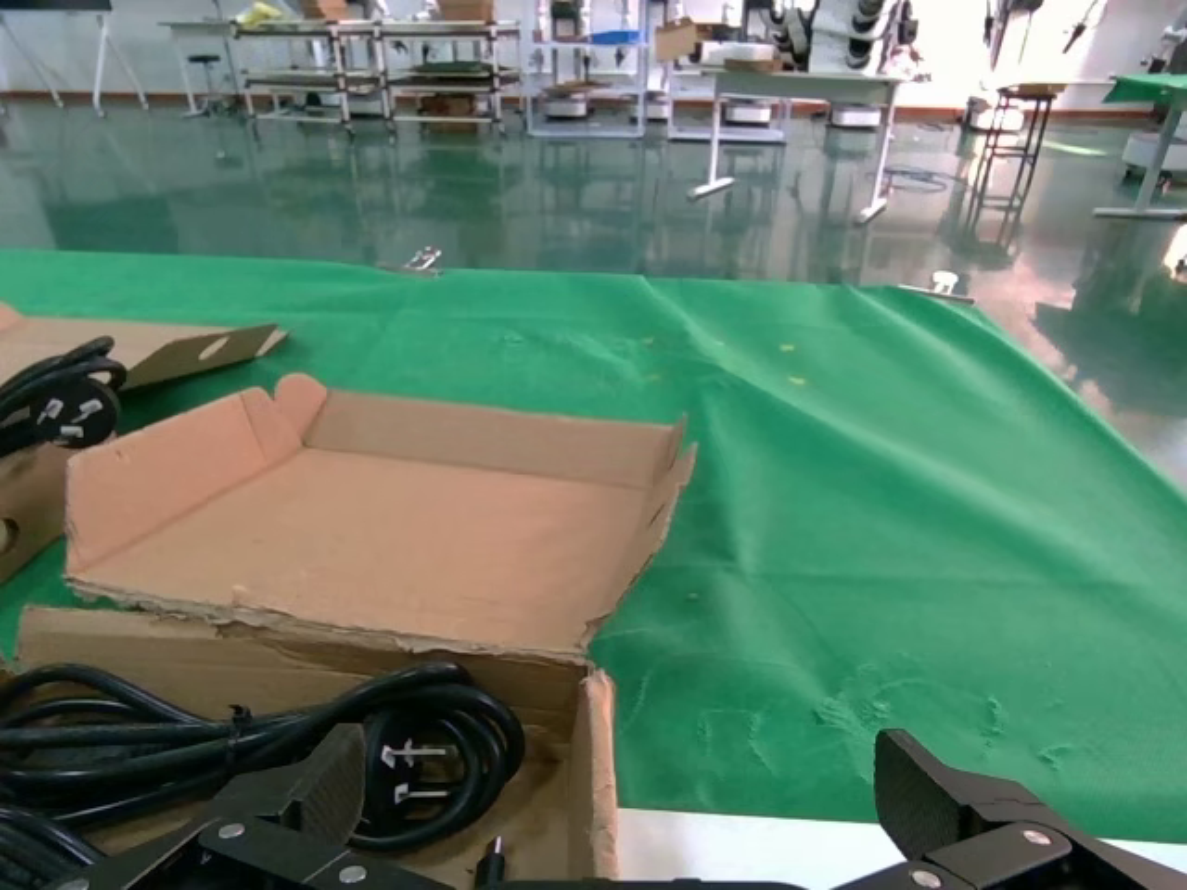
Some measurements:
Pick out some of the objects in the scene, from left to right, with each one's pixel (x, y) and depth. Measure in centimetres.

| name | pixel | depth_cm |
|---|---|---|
| open cardboard box | [32, 481] | 35.6 |
| black power cable | [69, 401] | 34.6 |
| black power cable | [82, 746] | 25.2 |
| open cardboard box | [306, 542] | 34.6 |
| metal shelf rack | [331, 73] | 461.2 |
| metal shelf rack | [546, 50] | 438.6 |
| open cardboard box | [679, 38] | 294.5 |
| metal shelf rack | [774, 132] | 410.5 |
| grey folding table | [859, 89] | 262.9 |

